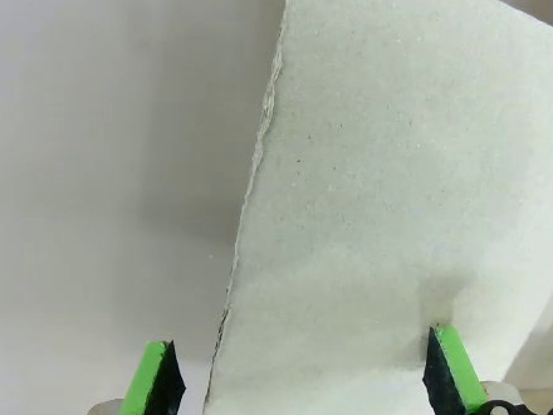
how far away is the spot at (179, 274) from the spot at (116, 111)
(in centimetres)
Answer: They're about 10.2 centimetres apart.
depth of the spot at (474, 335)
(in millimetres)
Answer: It's roughly 138 millimetres from the lens.
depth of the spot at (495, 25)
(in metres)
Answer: I'd say 0.095 metres.
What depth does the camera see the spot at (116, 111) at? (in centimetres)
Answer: It's about 21.8 centimetres away.
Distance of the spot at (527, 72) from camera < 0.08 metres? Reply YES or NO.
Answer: NO
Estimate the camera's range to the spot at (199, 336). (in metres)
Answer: Estimated at 0.284 metres.
